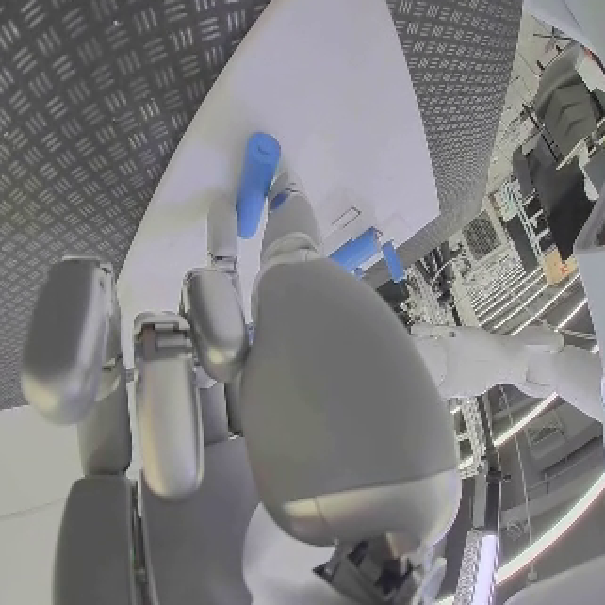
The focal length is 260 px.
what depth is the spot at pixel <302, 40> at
7.8 cm.
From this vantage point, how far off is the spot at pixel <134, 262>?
About 14.1 cm.
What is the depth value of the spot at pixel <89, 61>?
That's 4.7 cm.
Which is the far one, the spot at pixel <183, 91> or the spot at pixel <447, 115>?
The spot at pixel <447, 115> is more distant.
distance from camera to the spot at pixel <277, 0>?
About 6.3 cm from the camera.
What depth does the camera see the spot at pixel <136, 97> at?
About 6.7 cm from the camera.
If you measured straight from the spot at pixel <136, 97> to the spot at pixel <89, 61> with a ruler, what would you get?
Close to 2.1 cm.
